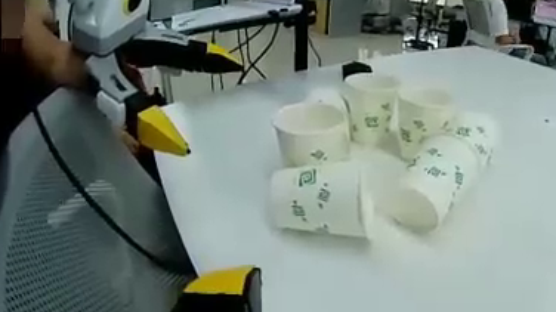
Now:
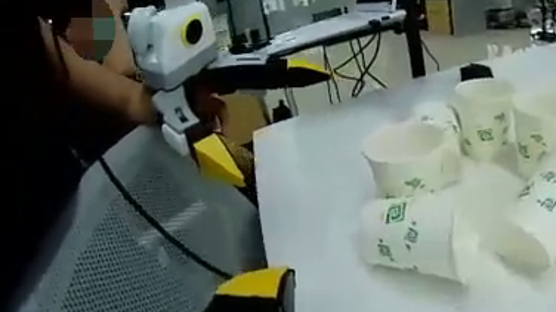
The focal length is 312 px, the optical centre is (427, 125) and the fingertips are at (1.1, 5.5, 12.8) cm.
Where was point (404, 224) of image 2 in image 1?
[316, 186]
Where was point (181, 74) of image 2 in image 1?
[114, 41]
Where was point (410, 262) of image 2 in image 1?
[321, 221]
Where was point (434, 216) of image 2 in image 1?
[342, 179]
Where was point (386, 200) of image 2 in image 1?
[294, 168]
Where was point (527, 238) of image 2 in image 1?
[421, 201]
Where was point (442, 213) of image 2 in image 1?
[350, 177]
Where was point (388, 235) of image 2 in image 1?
[301, 197]
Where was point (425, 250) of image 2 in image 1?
[334, 210]
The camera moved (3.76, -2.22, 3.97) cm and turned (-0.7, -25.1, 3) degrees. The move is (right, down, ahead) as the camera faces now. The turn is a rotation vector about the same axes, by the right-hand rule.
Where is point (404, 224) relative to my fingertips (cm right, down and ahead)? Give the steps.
In image 1: (316, 186)
Lens distortion: too large to triangulate
Estimated depth ≈ 21.0 cm
Right of the camera ≈ -1.6 cm
Down from the camera ≈ 6.9 cm
Offset = (right, down, depth) − fingertips = (-1.6, 6.9, 21.0) − (1.1, 5.5, 12.8) = (-2.7, 1.4, 8.2) cm
Between the fingers? no
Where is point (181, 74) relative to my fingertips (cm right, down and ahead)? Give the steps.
In image 1: (114, 41)
Lens distortion: too large to triangulate
Estimated depth ≈ 20.6 cm
Right of the camera ≈ -21.4 cm
Down from the camera ≈ -4.4 cm
Offset = (right, down, depth) − fingertips = (-21.4, -4.4, 20.6) − (1.1, 5.5, 12.8) = (-22.5, -9.9, 7.8) cm
Between the fingers? no
